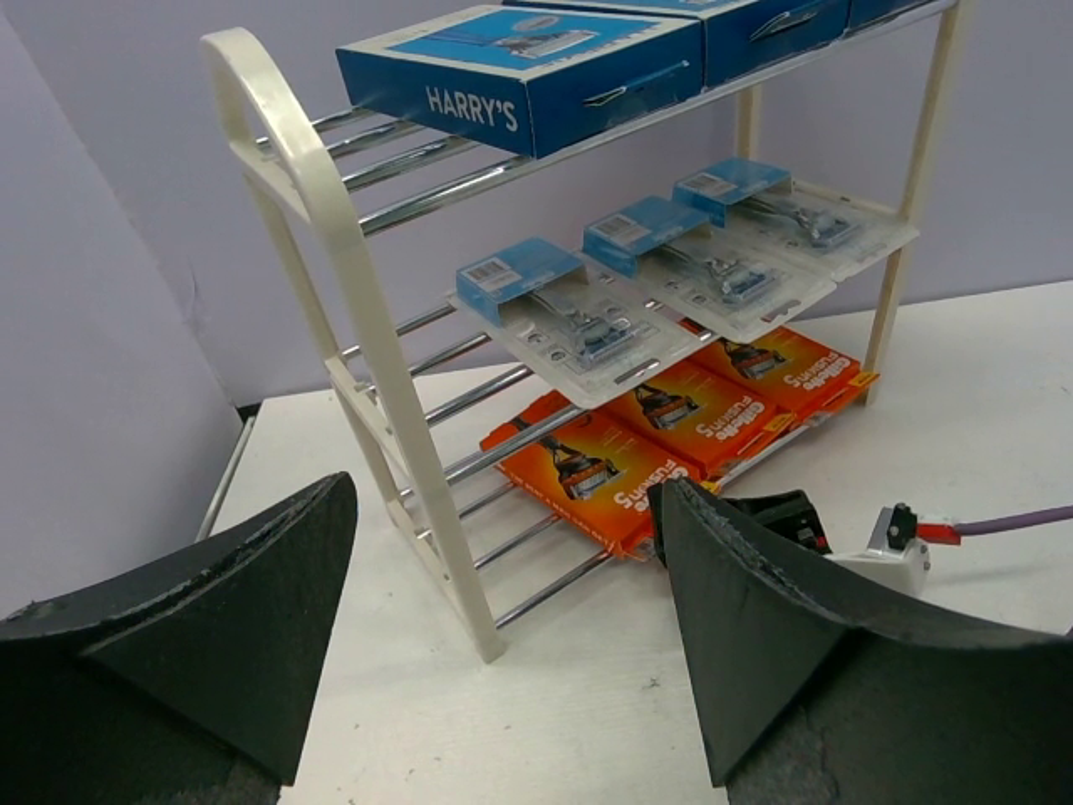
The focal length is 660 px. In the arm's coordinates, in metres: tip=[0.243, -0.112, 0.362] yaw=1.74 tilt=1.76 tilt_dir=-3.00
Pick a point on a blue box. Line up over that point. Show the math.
Blue box: at (527, 83)
Going straight down, the gripper lands: below the picture
Error right in the picture ≈ 0.005 m
Error up in the picture ≈ 0.195 m
Picture right, in the arm's axes = (cos(yaw), sin(yaw)) = (cos(1.74), sin(1.74)) = (-0.168, 0.986)
Picture up, in the arm's axes = (-sin(yaw), cos(yaw)) = (-0.986, -0.168)
Move = error right × picture right + error up × picture up = 0.005 × (-0.168, 0.986) + 0.195 × (-0.986, -0.168) = (-0.193, -0.028) m
New position = tip + move = (0.243, -0.112) + (-0.193, -0.028) = (0.050, -0.140) m
Length of the move = √((-0.193)² + (-0.028)²) = 0.195 m
Lined up before the move (within 0.02 m)? 0.195 ≥ 0.02, so no
